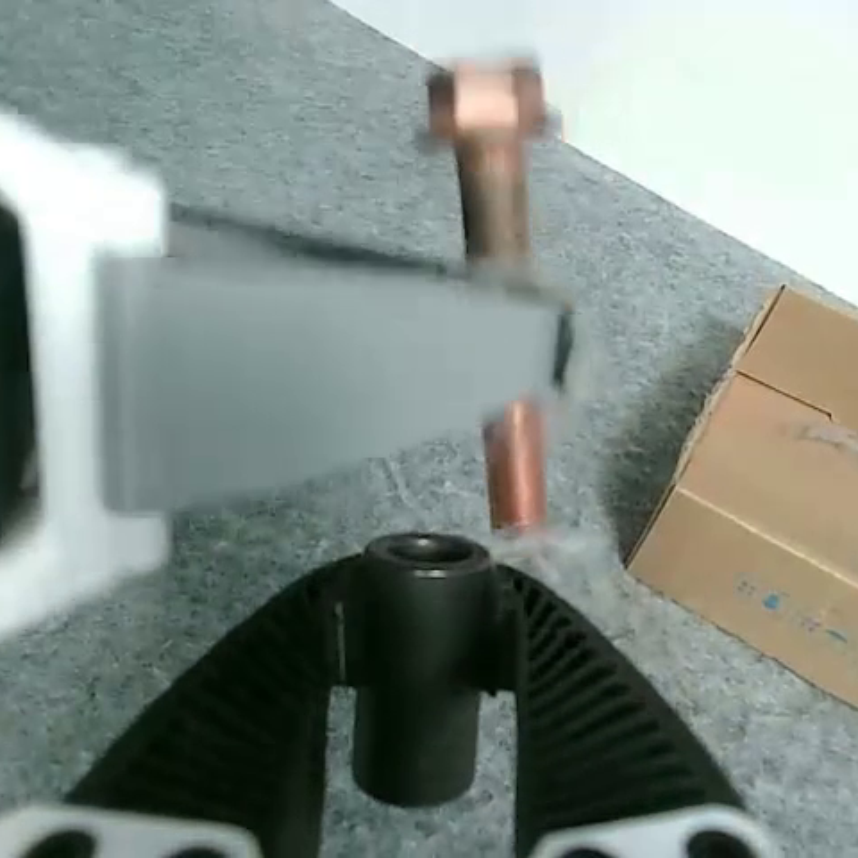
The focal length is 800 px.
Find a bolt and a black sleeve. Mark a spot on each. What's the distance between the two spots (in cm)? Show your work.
Bolt: pixel (497, 197), depth ≈ 11.5 cm
Black sleeve: pixel (417, 669), depth ≈ 11.6 cm
Offset in the image plane ≈ 6.8 cm
Depth offset = 11.6 - 11.5 = 0.1 cm
Straight-line distance = √(offset in the image plane² + depth offset²) = √(6.8² + 0.1²) = 6.8 cm
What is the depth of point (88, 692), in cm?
22.9
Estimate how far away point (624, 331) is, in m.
0.408
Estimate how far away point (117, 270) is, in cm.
6.6
